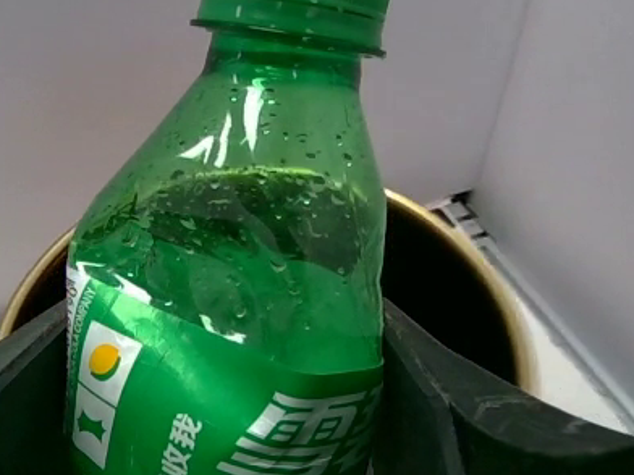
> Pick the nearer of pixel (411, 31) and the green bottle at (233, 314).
The green bottle at (233, 314).
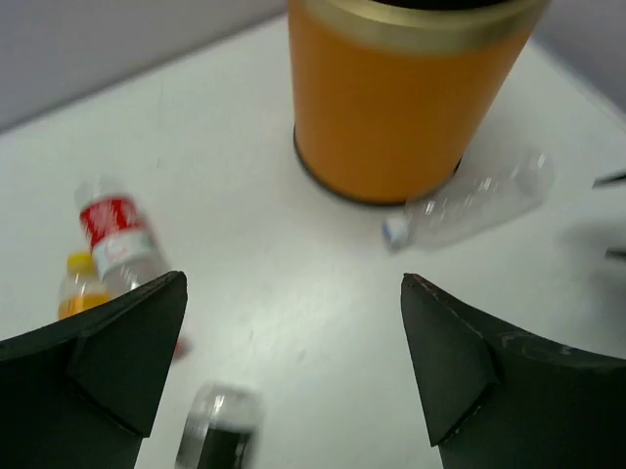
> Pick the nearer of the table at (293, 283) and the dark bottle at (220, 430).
The dark bottle.
